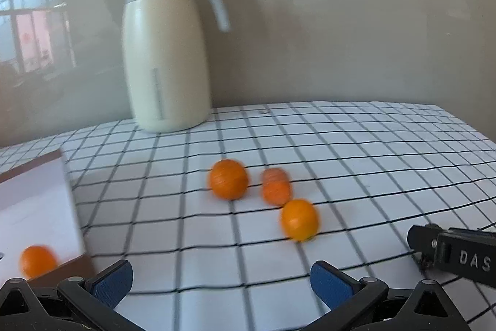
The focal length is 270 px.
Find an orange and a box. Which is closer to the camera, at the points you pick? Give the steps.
Orange: at (298, 217), depth ≈ 19.4 cm
Box: at (15, 209), depth ≈ 26.2 cm
Comparison: 19.4 < 26.2
Closer to the camera: orange
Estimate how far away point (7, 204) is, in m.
0.266
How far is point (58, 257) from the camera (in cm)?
20.4
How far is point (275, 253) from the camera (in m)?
0.200
